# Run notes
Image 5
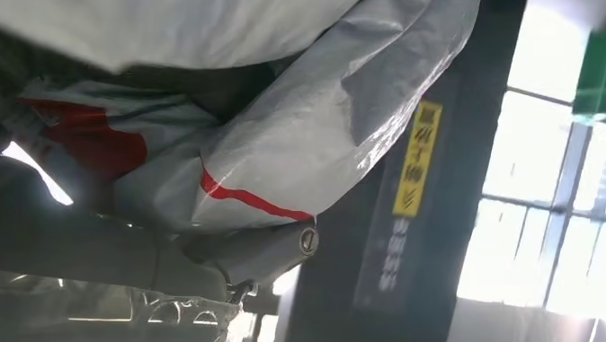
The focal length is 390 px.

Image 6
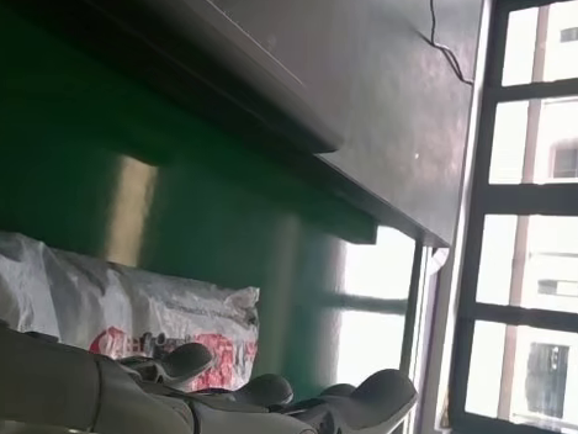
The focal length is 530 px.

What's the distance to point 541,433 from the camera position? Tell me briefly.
Approximately 226.2 cm.
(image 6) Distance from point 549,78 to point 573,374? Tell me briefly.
roughly 133.4 cm
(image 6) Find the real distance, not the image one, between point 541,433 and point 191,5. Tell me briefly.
roughly 252.9 cm
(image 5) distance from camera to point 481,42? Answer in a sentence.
It's roughly 33.3 cm from the lens.
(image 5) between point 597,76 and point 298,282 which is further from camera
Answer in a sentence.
That would be point 597,76.
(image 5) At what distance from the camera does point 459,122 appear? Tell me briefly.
33.5 cm or so.
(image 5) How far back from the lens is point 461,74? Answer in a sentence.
That's 33.2 cm.
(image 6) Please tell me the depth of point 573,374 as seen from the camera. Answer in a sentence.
That's 227.4 cm.
